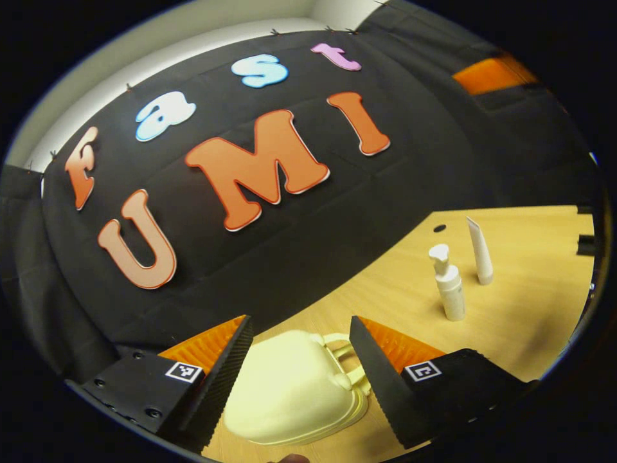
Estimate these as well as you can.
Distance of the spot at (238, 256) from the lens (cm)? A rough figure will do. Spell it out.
sixty-four centimetres
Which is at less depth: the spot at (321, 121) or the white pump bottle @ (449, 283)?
the white pump bottle @ (449, 283)
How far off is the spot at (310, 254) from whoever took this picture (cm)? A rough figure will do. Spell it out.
seventy-two centimetres
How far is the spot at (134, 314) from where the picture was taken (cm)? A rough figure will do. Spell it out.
fifty-one centimetres
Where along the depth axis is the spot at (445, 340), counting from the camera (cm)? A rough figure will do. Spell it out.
twenty-seven centimetres
